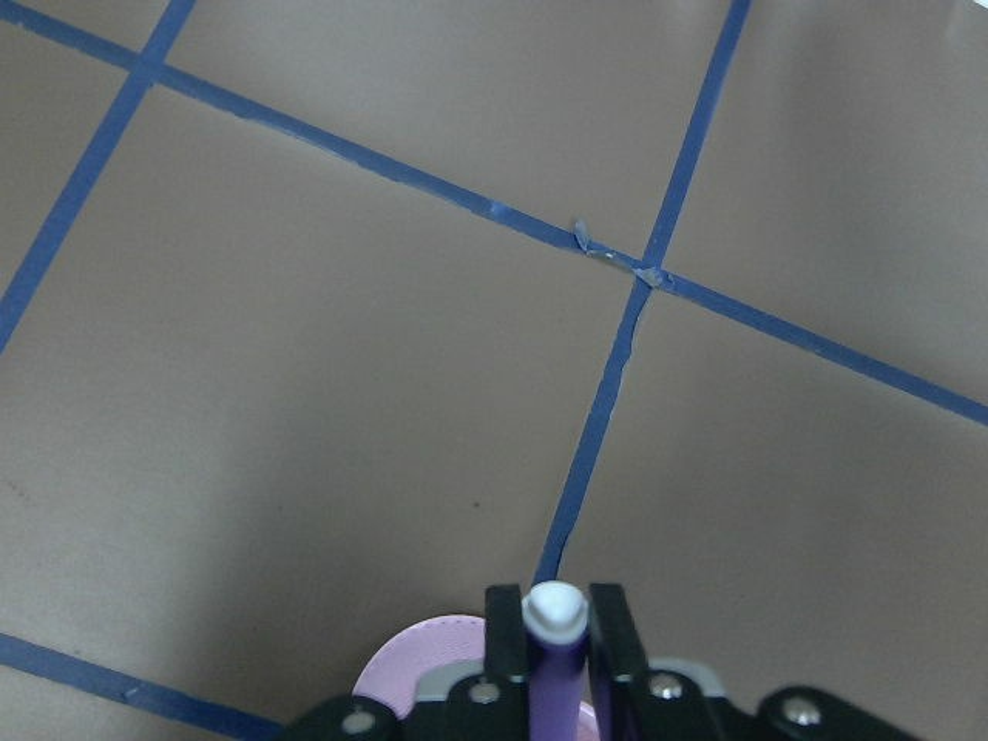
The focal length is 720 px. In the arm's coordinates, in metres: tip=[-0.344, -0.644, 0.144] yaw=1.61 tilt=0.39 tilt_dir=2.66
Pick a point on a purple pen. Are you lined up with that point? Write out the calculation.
Purple pen: pixel (554, 680)
Where the gripper would land: (553, 630)
Error right in the image ~ -0.001 m
Error up in the image ~ -0.009 m
Image right, in the arm's axes = (cos(yaw), sin(yaw)) = (cos(1.61), sin(1.61)) = (-0.039, 0.999)
Image up, in the arm's axes = (-sin(yaw), cos(yaw)) = (-0.999, -0.039)
Move = error right * image right + error up * image up = -0.001 * (-0.039, 0.999) + (-0.009) * (-0.999, -0.039) = (0.009, -0.001) m
Target = tip + move = (-0.344, -0.644) + (0.009, -0.001) = (-0.335, -0.645) m
Distance to move = sqrt(0.009**2 + (-0.001)**2) = 0.009 m
Lined up (within 0.02 m)? 0.009 < 0.02, so yes
